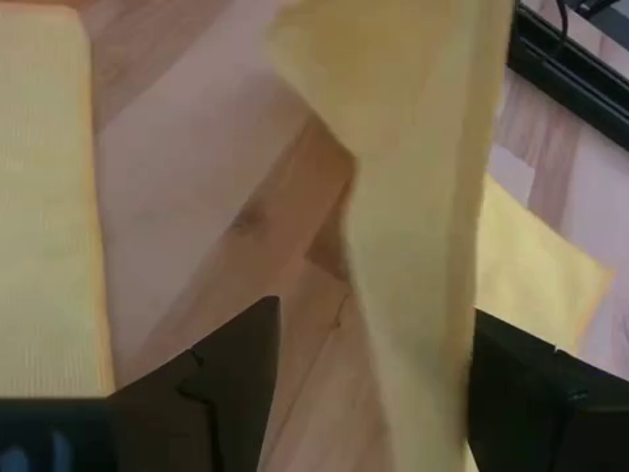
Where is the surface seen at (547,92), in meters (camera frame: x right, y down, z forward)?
(0.222, -0.137, 0.403)

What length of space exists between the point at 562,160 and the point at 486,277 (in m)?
0.172

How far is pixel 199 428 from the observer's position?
0.176ft

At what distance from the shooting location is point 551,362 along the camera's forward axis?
0.068 m

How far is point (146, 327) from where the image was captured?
200 millimetres

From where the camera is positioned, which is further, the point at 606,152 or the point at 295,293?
the point at 606,152

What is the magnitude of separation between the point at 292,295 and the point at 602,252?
0.263 m

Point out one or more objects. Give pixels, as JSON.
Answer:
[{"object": "hanging cloth", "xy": [421, 197]}]

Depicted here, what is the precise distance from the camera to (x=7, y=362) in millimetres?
173

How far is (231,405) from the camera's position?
0.066 metres

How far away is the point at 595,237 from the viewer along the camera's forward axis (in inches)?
13.36

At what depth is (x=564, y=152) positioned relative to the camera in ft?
1.227

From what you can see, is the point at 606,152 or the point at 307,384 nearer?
the point at 307,384

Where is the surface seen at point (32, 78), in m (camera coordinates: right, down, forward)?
(-0.151, -0.084, 0.227)

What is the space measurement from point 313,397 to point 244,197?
0.116 m

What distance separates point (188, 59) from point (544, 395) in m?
0.278

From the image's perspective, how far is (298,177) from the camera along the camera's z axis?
0.870ft

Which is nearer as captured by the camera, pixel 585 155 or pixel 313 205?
pixel 313 205
